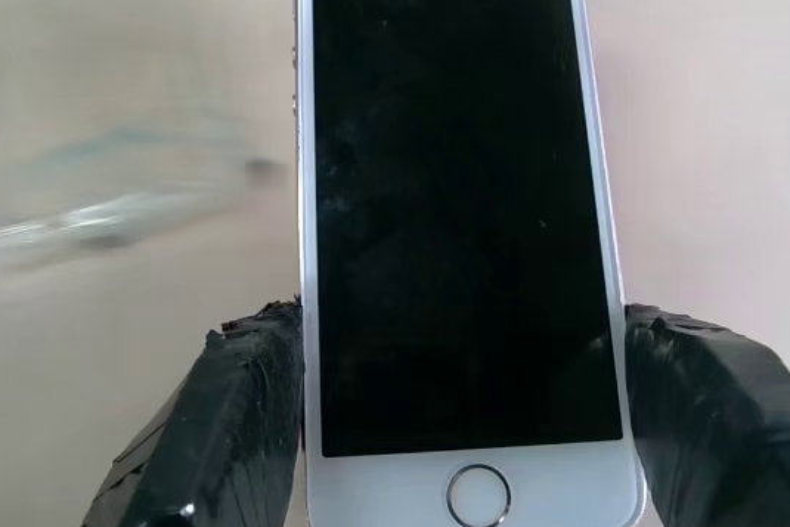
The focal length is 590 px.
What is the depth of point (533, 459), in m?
0.09
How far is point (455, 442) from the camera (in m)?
0.09
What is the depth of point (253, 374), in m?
0.07
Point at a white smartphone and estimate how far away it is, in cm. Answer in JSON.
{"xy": [467, 422], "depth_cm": 9.1}
